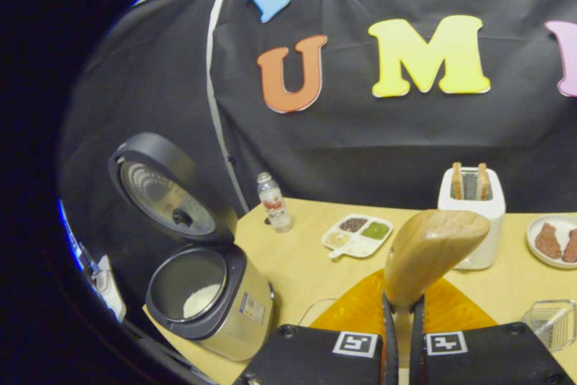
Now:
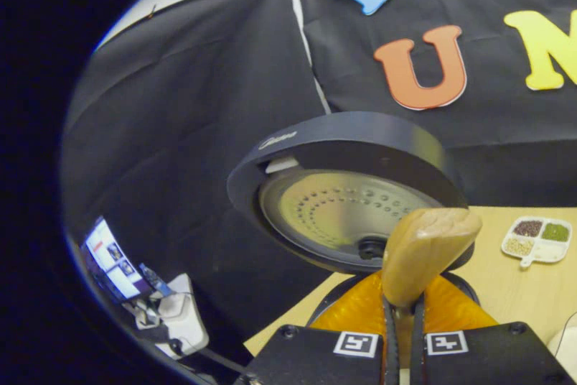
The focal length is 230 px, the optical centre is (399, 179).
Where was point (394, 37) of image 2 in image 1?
[274, 45]
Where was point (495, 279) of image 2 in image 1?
[306, 268]
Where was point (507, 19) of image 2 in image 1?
[371, 29]
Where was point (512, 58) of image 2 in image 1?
[366, 66]
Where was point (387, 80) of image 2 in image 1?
[262, 84]
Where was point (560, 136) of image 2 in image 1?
[402, 140]
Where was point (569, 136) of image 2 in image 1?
[411, 140]
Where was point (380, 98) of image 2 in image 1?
[256, 100]
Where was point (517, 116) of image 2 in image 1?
[361, 121]
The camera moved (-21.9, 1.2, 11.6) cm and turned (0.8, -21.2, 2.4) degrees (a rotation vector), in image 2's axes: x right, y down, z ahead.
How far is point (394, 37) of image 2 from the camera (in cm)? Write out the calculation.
In image 1: (274, 45)
Lens distortion: too large to triangulate
Depth ≈ 69.2 cm
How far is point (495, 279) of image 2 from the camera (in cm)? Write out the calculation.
In image 1: (306, 268)
Lens distortion: too large to triangulate
Depth ≈ 40.5 cm
